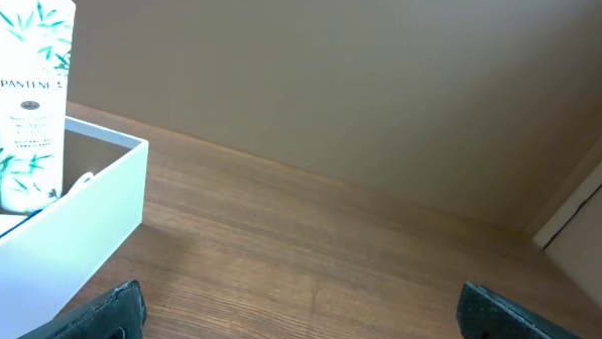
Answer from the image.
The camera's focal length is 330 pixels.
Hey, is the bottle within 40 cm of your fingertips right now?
yes
